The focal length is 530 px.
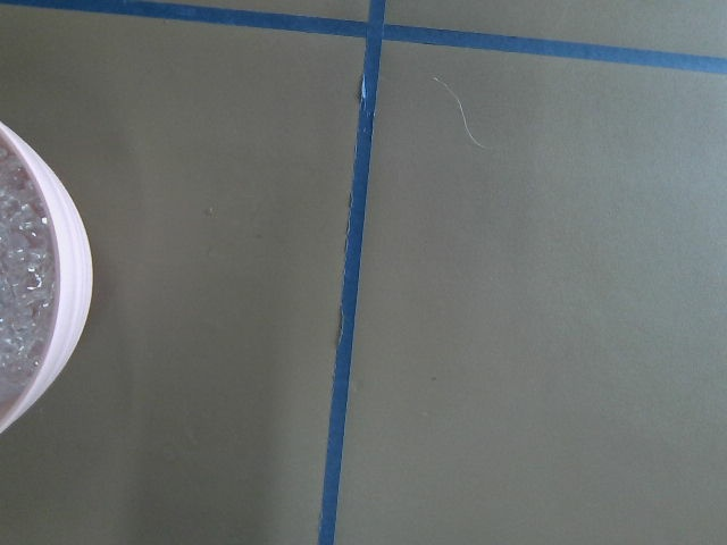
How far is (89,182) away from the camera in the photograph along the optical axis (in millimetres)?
337

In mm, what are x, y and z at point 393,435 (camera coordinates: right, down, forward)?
(19, 108, 343)

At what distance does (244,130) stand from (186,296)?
114 millimetres

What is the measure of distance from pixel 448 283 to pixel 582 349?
0.323ft

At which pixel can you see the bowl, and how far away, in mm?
(67, 273), 258 mm

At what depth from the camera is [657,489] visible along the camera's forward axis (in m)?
0.347

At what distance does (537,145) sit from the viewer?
1.122 feet

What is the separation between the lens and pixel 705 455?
347mm

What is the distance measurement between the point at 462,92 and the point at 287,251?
153 mm

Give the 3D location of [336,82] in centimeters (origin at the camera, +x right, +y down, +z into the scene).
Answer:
(-1.8, -12.2, 33.9)

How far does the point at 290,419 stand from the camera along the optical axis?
1.122ft

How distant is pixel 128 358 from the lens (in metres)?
0.340

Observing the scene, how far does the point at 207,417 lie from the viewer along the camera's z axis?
34.1cm

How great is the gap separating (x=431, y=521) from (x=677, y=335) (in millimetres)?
203

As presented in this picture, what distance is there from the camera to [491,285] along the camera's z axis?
343 millimetres
